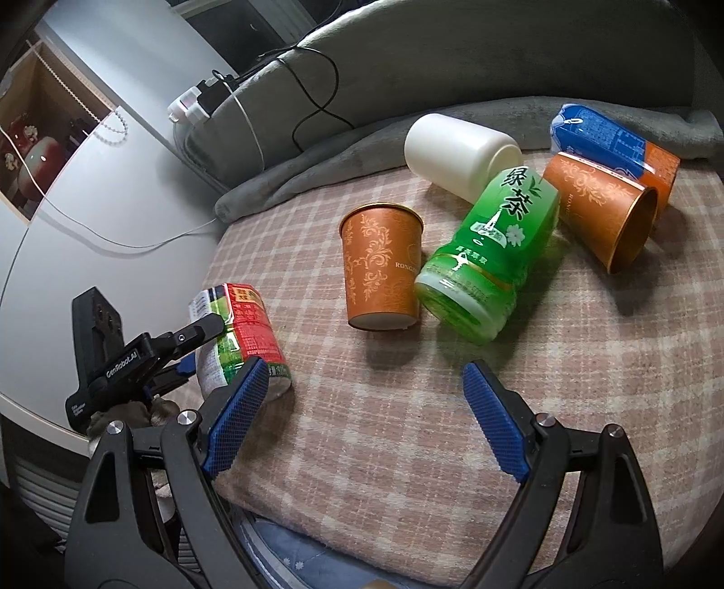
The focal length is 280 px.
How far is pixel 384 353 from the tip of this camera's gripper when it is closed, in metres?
0.095

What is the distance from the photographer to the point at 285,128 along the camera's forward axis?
0.362 meters

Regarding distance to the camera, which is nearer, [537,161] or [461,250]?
[461,250]

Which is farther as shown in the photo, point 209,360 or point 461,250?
point 209,360

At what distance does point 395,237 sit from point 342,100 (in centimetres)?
22.9

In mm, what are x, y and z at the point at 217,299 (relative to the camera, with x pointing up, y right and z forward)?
(-10, -123, 214)

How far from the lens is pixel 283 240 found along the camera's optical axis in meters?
0.377

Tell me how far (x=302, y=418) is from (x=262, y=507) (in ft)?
0.365

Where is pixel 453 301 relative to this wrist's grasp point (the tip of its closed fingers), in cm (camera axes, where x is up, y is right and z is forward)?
(2.9, 4.8, 1.7)

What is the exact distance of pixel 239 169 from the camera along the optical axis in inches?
18.44

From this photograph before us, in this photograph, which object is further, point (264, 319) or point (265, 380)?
point (264, 319)

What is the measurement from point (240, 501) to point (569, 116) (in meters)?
0.484

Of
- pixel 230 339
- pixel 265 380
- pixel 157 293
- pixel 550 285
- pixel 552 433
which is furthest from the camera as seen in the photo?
pixel 157 293

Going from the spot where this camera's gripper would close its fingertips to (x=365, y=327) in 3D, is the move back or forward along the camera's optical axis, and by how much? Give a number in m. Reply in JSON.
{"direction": "forward", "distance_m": 0.085}

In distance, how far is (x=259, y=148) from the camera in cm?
40.4

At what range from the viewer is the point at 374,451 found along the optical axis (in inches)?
7.13

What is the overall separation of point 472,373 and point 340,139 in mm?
347

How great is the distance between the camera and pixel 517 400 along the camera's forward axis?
0.261 ft

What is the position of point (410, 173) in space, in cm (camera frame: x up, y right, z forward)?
(13.8, 5.8, 31.6)

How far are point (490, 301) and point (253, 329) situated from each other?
178 millimetres

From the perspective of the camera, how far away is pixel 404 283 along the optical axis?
0.630 ft

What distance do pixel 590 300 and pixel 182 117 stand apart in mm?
598

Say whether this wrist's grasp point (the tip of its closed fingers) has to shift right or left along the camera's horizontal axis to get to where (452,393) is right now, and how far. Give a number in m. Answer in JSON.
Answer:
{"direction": "right", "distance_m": 0.061}

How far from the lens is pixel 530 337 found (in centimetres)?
16.6

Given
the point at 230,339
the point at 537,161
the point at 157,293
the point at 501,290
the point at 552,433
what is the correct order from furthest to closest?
1. the point at 157,293
2. the point at 537,161
3. the point at 230,339
4. the point at 501,290
5. the point at 552,433

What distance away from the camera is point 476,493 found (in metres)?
0.131

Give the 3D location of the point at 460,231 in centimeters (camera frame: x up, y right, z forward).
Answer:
(3.5, 6.2, 16.8)
